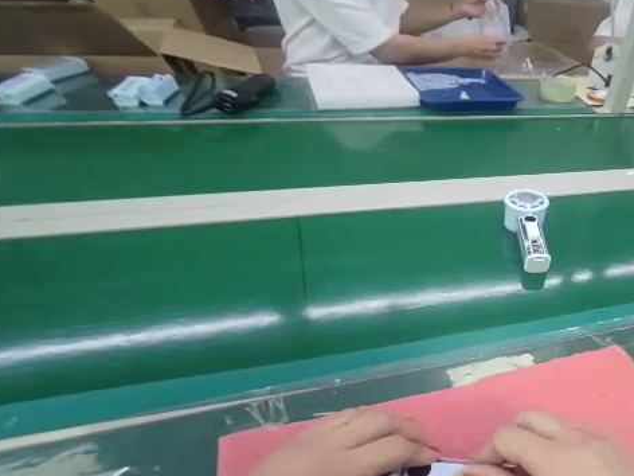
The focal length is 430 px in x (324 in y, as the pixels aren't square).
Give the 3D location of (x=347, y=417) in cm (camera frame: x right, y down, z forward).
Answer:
(0.9, 14.5, 27.2)

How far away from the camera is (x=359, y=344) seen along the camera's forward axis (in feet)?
1.41

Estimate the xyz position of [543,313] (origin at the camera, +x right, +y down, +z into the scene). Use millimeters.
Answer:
(219, 97, 413)

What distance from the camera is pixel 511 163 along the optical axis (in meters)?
1.26

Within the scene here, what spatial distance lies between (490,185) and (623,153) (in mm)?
701

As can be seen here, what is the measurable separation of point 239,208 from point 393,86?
54.1 centimetres

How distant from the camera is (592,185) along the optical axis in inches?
23.11

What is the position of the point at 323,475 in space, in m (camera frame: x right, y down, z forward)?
(-0.006, 0.155, 0.214)

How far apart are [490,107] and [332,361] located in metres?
0.84

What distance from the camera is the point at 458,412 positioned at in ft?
1.04

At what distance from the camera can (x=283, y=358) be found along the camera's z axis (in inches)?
17.29

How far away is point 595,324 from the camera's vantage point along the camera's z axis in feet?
1.23

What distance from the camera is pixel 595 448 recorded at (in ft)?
0.60

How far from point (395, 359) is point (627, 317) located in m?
0.25

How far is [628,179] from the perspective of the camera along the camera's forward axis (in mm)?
610

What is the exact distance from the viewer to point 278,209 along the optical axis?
0.67 m

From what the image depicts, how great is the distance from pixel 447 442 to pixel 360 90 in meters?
0.93
